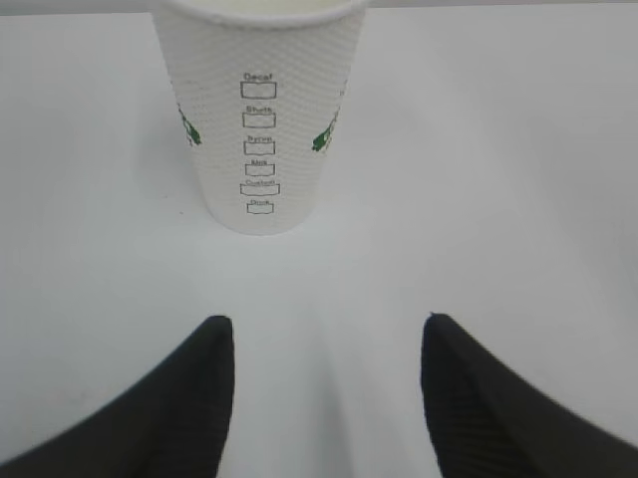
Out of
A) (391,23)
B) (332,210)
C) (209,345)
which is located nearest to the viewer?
(209,345)

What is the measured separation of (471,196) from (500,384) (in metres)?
0.20

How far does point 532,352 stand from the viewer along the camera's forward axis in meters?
0.21

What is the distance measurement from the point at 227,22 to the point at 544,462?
0.441ft

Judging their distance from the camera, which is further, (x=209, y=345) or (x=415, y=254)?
(x=415, y=254)

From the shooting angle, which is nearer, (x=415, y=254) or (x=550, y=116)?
(x=415, y=254)

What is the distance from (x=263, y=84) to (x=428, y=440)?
0.456 ft

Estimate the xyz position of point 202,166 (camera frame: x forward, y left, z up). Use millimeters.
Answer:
(216, 51, 25)

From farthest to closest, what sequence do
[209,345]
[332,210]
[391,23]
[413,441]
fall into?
[391,23], [332,210], [413,441], [209,345]

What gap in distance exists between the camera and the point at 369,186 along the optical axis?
27.0 centimetres

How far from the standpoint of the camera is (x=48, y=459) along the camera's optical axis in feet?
0.22

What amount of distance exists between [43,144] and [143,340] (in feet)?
0.46

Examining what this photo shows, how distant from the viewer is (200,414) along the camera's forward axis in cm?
9.4

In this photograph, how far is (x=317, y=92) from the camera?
7.03 inches

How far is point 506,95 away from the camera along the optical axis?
342 millimetres

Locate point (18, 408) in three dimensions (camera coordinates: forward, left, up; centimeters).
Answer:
(17.5, 10.7, -6.6)

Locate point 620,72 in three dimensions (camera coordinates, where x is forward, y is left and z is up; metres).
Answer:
(0.376, -0.229, 0.115)

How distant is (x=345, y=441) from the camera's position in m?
0.18

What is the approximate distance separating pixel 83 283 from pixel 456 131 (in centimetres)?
22.7

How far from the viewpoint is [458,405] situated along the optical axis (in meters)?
0.09

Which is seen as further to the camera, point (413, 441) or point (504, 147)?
point (504, 147)

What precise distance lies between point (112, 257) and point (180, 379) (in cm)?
15.3

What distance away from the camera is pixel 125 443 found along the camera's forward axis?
7.0 cm
